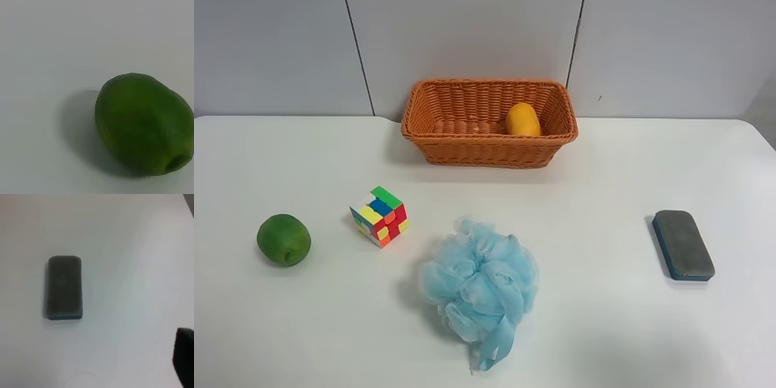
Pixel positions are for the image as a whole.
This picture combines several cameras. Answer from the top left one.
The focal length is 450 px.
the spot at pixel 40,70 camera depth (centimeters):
35.4
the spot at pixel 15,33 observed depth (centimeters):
36.9
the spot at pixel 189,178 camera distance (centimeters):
32.3
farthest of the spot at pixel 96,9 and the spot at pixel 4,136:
spot at pixel 96,9
